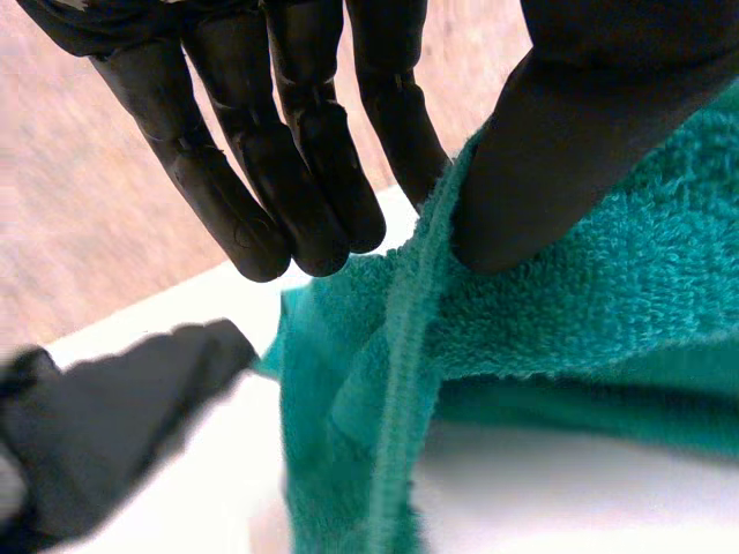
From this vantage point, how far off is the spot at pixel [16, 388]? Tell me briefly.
The spot at pixel [16, 388] has a depth from the camera of 33.7 centimeters.
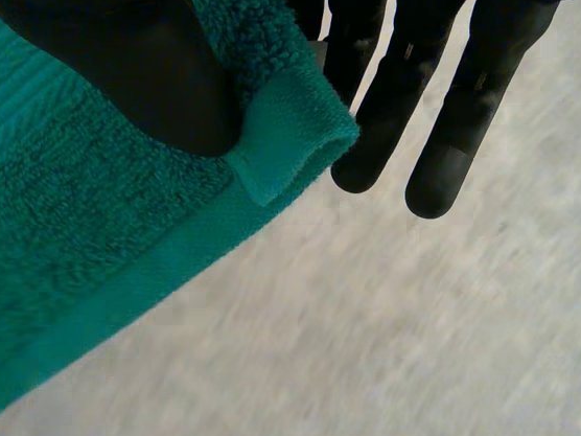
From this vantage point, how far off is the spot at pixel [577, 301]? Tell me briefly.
The spot at pixel [577, 301] has a depth from the camera of 59.2 centimeters.
